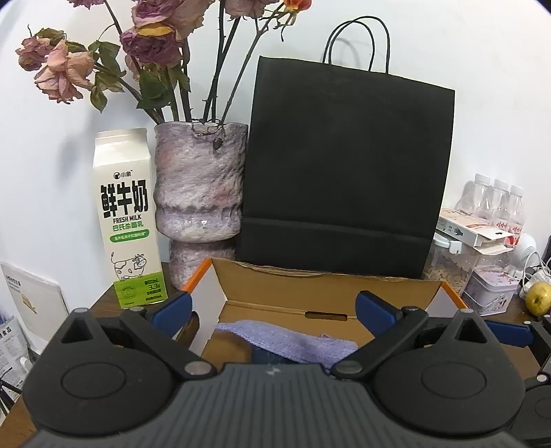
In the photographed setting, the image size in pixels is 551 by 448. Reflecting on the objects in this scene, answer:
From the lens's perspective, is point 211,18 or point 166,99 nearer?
point 166,99

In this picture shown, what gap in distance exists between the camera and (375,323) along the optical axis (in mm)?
112

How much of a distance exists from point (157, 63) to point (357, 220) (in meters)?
0.285

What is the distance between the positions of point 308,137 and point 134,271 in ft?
0.884

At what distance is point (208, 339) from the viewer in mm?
269

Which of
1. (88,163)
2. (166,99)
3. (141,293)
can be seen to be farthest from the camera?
(88,163)

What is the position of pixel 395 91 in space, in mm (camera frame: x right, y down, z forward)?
(143, -162, 246)

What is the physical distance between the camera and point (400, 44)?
308 millimetres

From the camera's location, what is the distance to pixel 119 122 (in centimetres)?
37.8

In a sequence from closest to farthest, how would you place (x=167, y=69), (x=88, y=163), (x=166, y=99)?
1. (x=167, y=69)
2. (x=166, y=99)
3. (x=88, y=163)

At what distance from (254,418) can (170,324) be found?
0.081 m

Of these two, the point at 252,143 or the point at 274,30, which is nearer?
the point at 252,143

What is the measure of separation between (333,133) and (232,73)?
0.202 metres

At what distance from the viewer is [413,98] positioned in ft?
0.798

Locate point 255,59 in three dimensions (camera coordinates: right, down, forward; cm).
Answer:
(-3.0, -26.4, 33.6)

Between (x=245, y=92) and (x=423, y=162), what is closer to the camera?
(x=423, y=162)

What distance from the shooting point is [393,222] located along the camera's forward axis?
297 mm

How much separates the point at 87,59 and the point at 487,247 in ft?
1.756

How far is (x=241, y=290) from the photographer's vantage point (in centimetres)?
33.5

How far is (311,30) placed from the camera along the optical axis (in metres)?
0.314

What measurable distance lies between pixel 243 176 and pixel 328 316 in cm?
21.8

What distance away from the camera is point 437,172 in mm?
264

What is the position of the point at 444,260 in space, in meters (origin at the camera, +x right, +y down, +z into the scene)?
(0.245, 0.044, 0.311)
